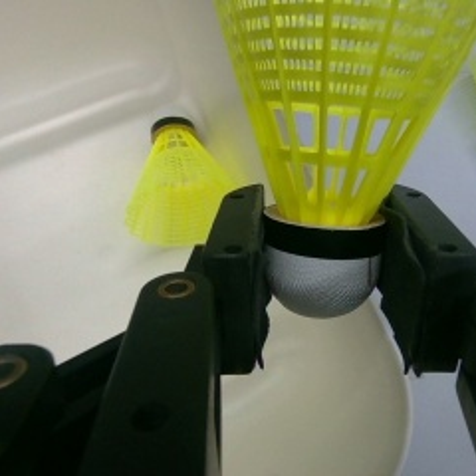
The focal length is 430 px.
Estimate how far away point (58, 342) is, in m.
0.239
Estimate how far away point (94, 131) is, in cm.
26.6
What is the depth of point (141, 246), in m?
0.256
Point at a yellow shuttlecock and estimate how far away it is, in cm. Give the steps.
Location: (185, 183)
Edge pixels: (165, 245), (198, 141)
Size in pixels = √((198 − 165)² + (245 − 141)²) = 109 px
Actual size ≈ 6.3 cm
Distance = focal length × actual size / size in pixels = 430 × 6.3 / 109 = 24.9 cm
